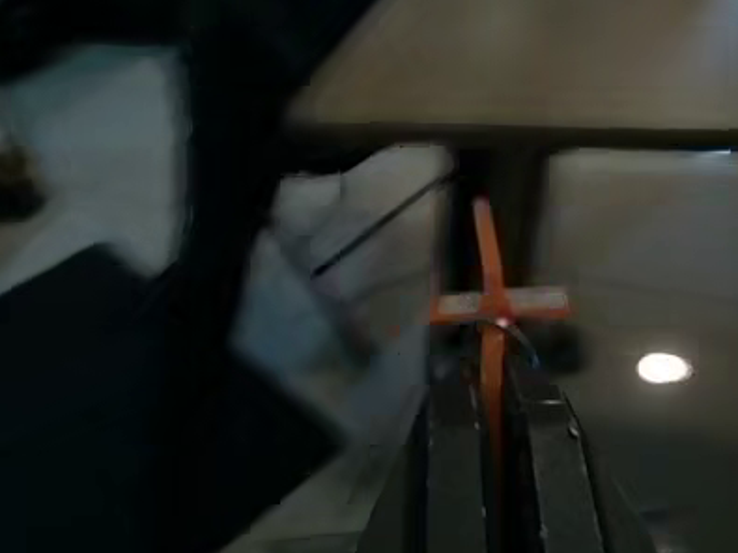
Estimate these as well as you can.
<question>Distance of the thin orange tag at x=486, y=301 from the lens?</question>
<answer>11.8 centimeters</answer>
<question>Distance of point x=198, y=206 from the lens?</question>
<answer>105.5 centimeters</answer>
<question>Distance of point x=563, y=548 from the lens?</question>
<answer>7.1 centimeters</answer>
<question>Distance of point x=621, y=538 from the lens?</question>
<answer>7.2 centimeters</answer>
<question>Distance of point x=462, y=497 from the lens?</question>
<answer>7.7 centimeters</answer>
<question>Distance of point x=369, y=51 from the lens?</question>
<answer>57.2 centimeters</answer>
